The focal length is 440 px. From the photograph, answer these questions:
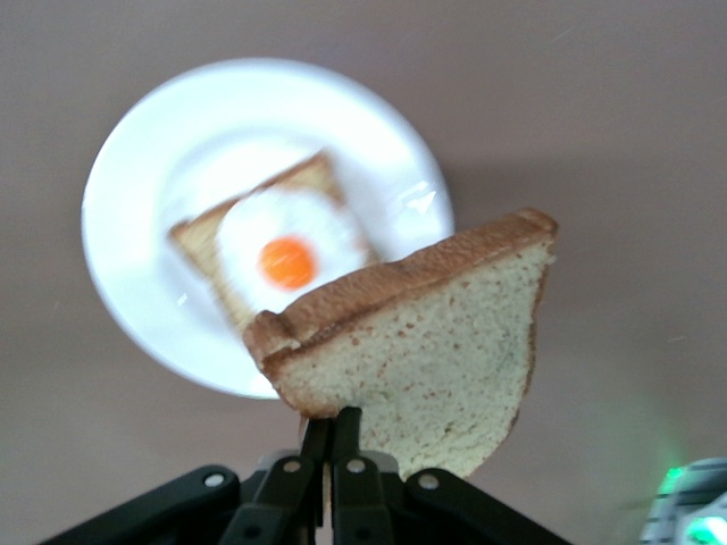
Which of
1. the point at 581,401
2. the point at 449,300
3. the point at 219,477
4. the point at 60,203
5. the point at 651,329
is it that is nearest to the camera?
the point at 219,477

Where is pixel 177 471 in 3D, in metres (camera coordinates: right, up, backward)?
(-0.176, -0.184, -0.406)

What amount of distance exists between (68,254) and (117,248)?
0.195 feet

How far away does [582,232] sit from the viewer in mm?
319

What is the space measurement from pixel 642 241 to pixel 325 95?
25.3cm

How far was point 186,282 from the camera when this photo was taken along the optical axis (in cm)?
30.1

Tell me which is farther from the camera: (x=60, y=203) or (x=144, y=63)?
(x=60, y=203)

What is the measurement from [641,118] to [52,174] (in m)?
0.385

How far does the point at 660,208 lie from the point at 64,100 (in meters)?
0.402

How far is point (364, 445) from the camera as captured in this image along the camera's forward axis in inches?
6.64

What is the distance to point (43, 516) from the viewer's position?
16.72 inches

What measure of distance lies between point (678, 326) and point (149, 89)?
43.0 cm

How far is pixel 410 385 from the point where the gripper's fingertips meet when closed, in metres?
0.033

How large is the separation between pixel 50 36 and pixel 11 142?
7.1cm

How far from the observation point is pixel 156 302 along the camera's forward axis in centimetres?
29.9

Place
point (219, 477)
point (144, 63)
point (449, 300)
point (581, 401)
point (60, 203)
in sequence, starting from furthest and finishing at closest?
point (581, 401) > point (60, 203) > point (144, 63) > point (449, 300) > point (219, 477)

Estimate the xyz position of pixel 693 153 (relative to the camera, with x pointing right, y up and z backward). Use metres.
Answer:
(0.224, 0.082, -0.297)

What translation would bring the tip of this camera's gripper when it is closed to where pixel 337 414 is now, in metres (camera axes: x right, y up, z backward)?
(0.001, 0.011, 0.012)

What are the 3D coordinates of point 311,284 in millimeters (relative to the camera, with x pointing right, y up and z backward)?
(-33, -6, -268)

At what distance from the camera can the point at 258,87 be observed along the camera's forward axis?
242 millimetres

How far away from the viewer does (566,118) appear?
0.930 feet

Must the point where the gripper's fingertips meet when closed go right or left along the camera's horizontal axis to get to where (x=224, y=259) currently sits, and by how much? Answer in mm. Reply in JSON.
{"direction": "left", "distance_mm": 79}

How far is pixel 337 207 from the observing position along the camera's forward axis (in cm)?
27.3

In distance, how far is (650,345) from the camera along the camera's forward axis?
367 millimetres

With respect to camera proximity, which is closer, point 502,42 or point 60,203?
point 502,42

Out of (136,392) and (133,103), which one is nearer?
(133,103)

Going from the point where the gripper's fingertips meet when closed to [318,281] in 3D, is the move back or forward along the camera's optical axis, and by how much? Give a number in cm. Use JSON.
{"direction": "forward", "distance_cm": 10.4}
